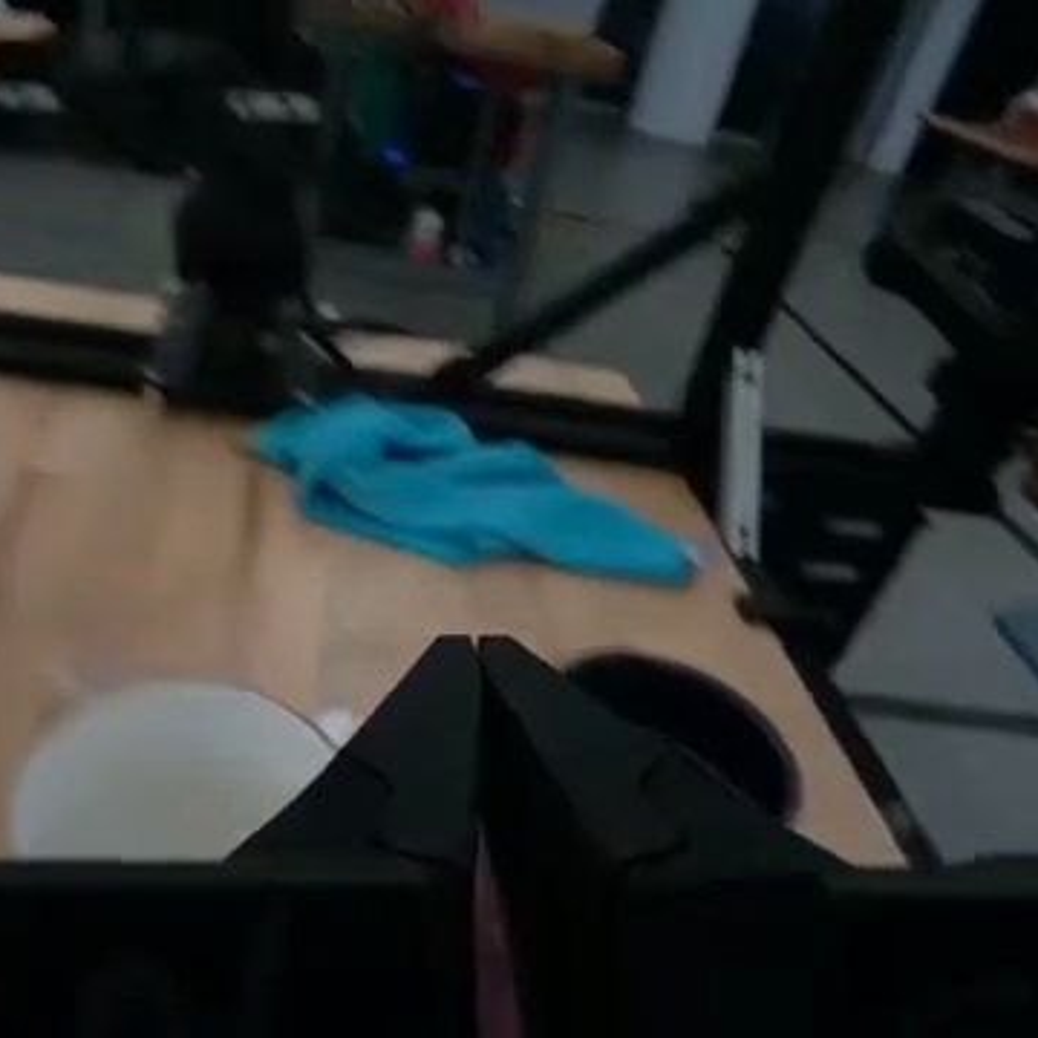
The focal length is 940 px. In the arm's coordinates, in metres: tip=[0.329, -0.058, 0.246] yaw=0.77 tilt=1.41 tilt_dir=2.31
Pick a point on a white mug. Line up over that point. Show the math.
White mug: pixel (171, 777)
Spot straight below the gripper: below the picture
Offset right in the picture ≈ -0.053 m
Offset up in the picture ≈ 0.117 m
Picture right, in the arm's axes = (cos(yaw), sin(yaw)) = (cos(0.77), sin(0.77)) = (0.718, 0.696)
Picture up, in the arm's axes = (-sin(yaw), cos(yaw)) = (-0.696, 0.718)
Move = offset right * picture right + offset up * picture up = -0.053 * (0.718, 0.696) + 0.117 * (-0.696, 0.718) = (-0.119, 0.047) m
Goal = tip + move = (0.329, -0.058) + (-0.119, 0.047) = (0.210, -0.011) m
Length of the move = sqrt((-0.119)^2 + 0.047^2) = 0.128 m
Lined up already (within 0.02 m)? 0.128 >= 0.02, so no
